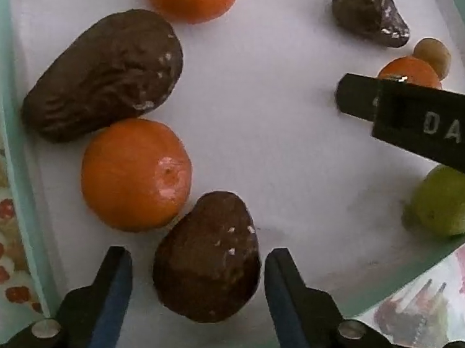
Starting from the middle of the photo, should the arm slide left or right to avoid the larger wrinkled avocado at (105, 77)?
right

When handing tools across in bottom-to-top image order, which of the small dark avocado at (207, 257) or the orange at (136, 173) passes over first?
the small dark avocado

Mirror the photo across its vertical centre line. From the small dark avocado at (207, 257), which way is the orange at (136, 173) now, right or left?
right

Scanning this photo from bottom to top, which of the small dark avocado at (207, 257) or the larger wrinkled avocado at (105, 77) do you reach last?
the larger wrinkled avocado

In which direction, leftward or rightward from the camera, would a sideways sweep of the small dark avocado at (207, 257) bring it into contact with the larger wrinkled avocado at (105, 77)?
leftward

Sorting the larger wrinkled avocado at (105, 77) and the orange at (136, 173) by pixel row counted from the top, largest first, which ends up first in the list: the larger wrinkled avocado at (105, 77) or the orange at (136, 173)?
the orange

